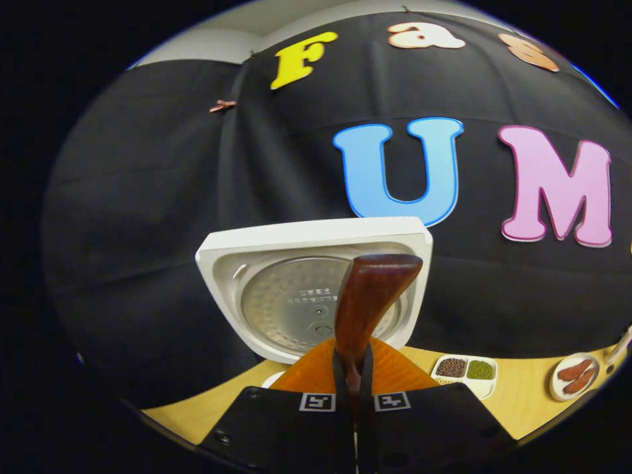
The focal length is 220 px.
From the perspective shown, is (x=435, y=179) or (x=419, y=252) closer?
(x=419, y=252)

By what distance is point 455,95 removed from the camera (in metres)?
0.299

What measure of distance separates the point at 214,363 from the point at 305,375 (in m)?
1.075

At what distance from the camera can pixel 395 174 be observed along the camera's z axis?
1.438 ft

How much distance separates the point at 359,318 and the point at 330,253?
89mm

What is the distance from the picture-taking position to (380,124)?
1.386ft

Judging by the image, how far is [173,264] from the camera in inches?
29.81

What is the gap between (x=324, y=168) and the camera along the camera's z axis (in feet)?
1.734

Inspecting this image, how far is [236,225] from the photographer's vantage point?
26.19 inches

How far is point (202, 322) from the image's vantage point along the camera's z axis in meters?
0.779

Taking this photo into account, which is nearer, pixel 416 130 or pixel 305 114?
pixel 416 130

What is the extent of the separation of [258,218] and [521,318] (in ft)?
2.699

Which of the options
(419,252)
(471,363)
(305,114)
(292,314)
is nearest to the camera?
(419,252)

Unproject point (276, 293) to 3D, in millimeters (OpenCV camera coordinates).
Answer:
(-42, 65, 206)

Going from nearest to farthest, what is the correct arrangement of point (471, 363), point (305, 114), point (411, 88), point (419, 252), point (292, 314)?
point (419, 252) → point (292, 314) → point (471, 363) → point (411, 88) → point (305, 114)

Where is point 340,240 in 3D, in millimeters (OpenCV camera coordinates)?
(18, 3, 162)

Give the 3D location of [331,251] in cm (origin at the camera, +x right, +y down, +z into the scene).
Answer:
(1.3, 1.4, 17.5)

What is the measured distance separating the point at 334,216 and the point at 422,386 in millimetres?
505

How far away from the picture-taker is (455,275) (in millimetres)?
402

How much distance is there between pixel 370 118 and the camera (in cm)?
43.1

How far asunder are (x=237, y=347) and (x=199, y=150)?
3.028 feet

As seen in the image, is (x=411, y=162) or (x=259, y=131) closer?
(x=411, y=162)

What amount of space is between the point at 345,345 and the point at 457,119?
1.688ft
